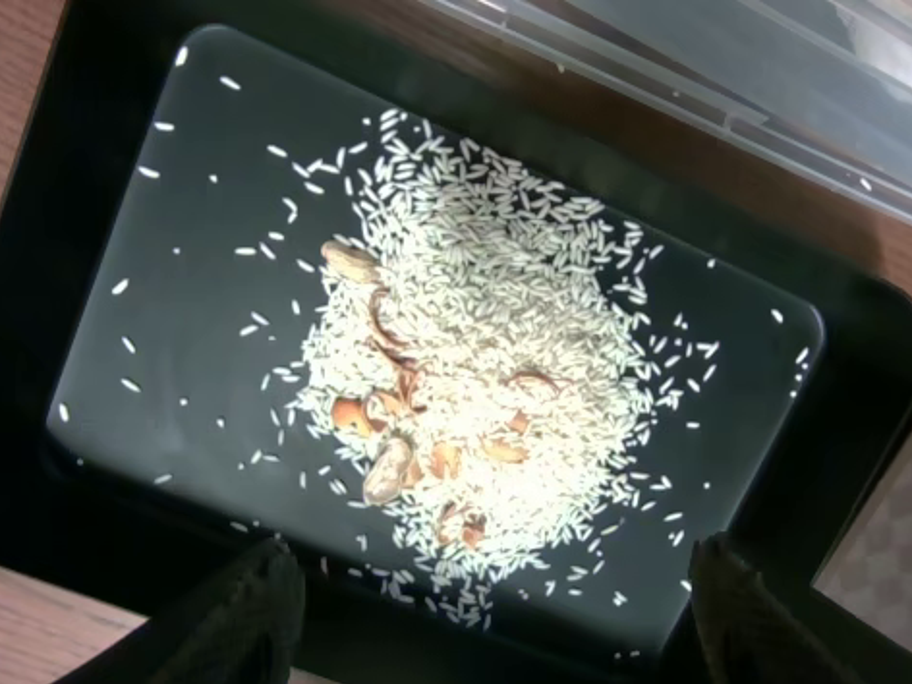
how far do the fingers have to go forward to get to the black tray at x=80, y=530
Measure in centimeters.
9.0 centimeters along the approach axis.
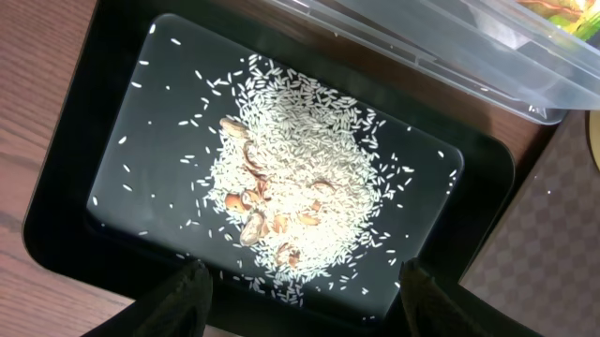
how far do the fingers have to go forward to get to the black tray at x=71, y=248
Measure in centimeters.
8.6 centimeters along the approach axis.
